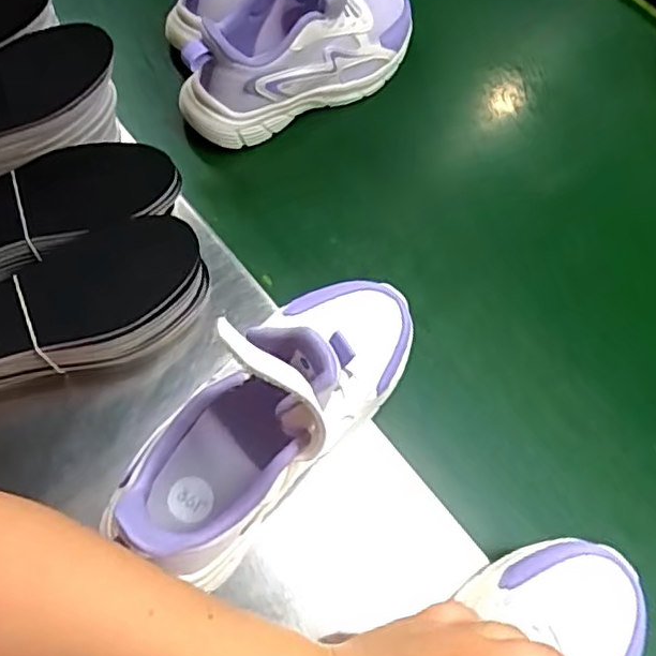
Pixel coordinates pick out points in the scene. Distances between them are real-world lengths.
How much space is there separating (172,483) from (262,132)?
1.038 feet

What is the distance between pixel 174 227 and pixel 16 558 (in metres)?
0.251

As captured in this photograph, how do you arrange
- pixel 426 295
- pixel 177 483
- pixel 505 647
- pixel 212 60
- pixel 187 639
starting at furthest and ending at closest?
pixel 426 295 > pixel 212 60 > pixel 177 483 > pixel 505 647 > pixel 187 639

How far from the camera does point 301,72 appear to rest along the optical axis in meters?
0.535

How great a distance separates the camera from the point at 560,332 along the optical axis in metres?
0.554

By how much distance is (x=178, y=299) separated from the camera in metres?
0.425

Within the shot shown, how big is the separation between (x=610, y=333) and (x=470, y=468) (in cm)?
17.6

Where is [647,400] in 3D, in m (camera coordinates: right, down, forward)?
(0.247, 0.054, 0.543)

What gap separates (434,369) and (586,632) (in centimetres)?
19.4

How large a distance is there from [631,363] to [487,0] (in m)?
0.580

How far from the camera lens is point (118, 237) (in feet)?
1.434

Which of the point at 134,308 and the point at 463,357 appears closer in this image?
the point at 134,308

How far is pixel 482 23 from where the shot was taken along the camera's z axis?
0.896 metres

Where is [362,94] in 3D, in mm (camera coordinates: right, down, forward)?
(32, -221, 606)

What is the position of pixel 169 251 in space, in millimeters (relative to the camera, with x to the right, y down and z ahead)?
(-107, -52, 432)

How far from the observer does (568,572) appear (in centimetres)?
39.5

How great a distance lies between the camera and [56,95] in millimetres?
420

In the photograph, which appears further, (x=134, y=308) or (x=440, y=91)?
(x=440, y=91)

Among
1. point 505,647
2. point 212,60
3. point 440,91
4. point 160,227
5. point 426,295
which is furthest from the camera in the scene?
point 440,91

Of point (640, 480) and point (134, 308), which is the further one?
point (640, 480)

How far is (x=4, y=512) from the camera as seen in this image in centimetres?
26.2

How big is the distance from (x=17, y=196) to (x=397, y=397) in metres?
0.306

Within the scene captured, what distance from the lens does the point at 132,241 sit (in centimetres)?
43.9
